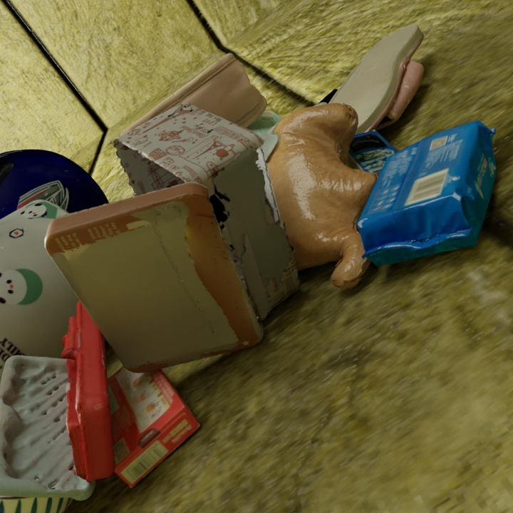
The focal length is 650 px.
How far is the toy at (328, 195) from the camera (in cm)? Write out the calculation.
Endpoints: (304, 108), (355, 285)
Actual size ≈ 17.9 cm
Size in the image = √((355 - 304)² + (285 - 108)²) = 184 px
Depth = focal length × actual size / size in the image = 650 × 17.9 / 184 = 63.2 cm
